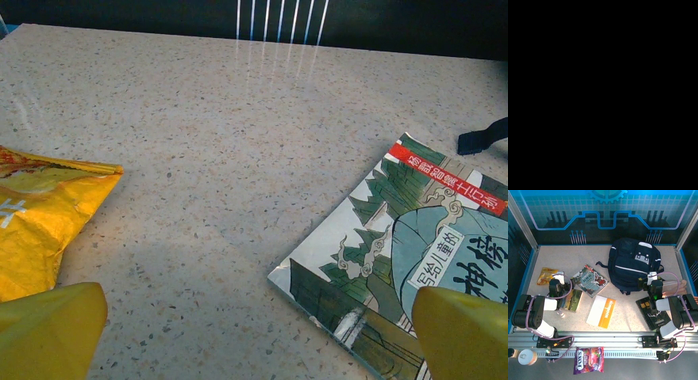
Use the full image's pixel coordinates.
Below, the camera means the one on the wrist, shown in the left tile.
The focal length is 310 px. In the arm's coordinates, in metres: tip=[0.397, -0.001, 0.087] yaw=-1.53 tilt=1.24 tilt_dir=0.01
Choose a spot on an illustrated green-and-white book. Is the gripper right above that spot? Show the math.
Illustrated green-and-white book: at (397, 269)
Where the gripper would land: (243, 368)
Error right in the picture ≈ 0.089 m
Error up in the picture ≈ 0.054 m
Picture right, in the arm's axes = (cos(yaw), sin(yaw)) = (cos(-1.53), sin(-1.53)) = (0.041, -0.999)
Picture up, in the arm's axes = (-sin(yaw), cos(yaw)) = (0.999, 0.041)
Move = error right × picture right + error up × picture up = 0.089 × (0.041, -0.999) + 0.054 × (0.999, 0.041) = (0.058, -0.087) m
Goal = tip + move = (0.397, -0.001) + (0.058, -0.087) = (0.455, -0.088) m
Distance to move = √(0.058² + (-0.087)²) = 0.105 m
Lined up (within 0.02 m)? 0.105 ≥ 0.02, so no
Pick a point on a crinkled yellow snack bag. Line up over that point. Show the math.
Crinkled yellow snack bag: at (40, 222)
Where the gripper would land: (243, 368)
Error right in the picture ≈ -0.107 m
Error up in the picture ≈ 0.053 m
Picture right, in the arm's axes = (cos(yaw), sin(yaw)) = (cos(-1.53), sin(-1.53)) = (0.041, -0.999)
Picture up, in the arm's axes = (-sin(yaw), cos(yaw)) = (0.999, 0.041)
Move = error right × picture right + error up × picture up = -0.107 × (0.041, -0.999) + 0.053 × (0.999, 0.041) = (0.049, 0.109) m
Goal = tip + move = (0.397, -0.001) + (0.049, 0.109) = (0.446, 0.108) m
Distance to move = √(0.049² + 0.109²) = 0.120 m
Lined up to begin with (within 0.02 m)? 0.120 ≥ 0.02, so no
